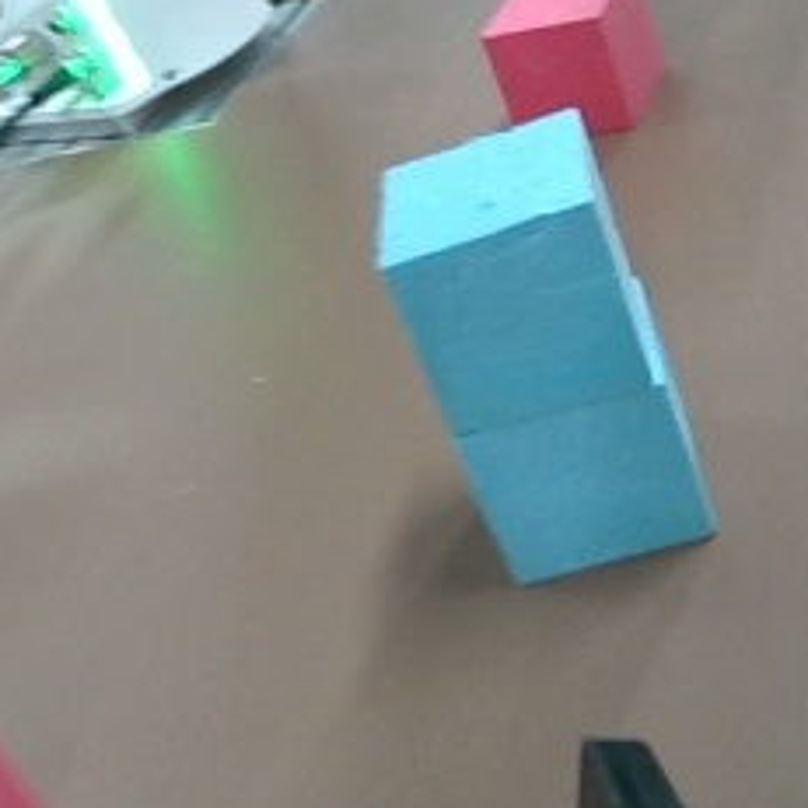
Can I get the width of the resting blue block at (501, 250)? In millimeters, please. 61 mm
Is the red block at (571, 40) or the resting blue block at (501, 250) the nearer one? the resting blue block
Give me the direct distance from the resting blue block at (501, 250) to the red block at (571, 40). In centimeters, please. 28.8 cm
